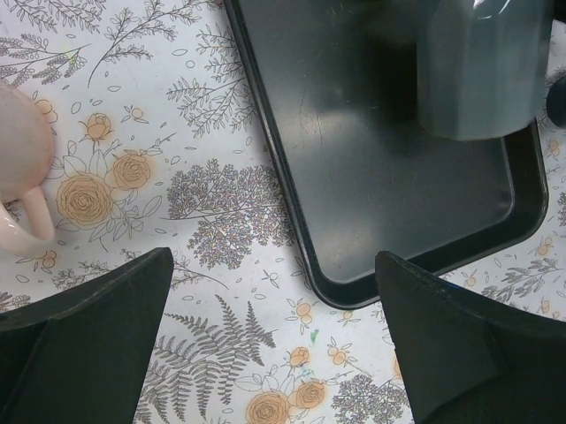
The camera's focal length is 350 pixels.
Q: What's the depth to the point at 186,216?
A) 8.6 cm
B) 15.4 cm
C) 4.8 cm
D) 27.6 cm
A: D
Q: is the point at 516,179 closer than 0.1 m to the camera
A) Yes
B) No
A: B
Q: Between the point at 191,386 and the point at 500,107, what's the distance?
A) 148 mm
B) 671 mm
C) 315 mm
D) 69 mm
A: C
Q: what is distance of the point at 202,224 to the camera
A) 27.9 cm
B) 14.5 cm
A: A
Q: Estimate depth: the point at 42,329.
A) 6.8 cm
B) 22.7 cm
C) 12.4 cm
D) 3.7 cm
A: A
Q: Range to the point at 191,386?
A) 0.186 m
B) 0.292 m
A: B
